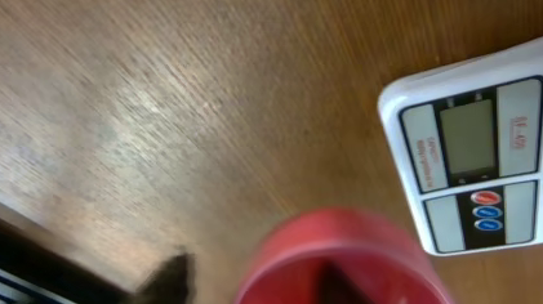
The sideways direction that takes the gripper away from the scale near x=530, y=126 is left.
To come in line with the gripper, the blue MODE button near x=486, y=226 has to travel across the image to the left.
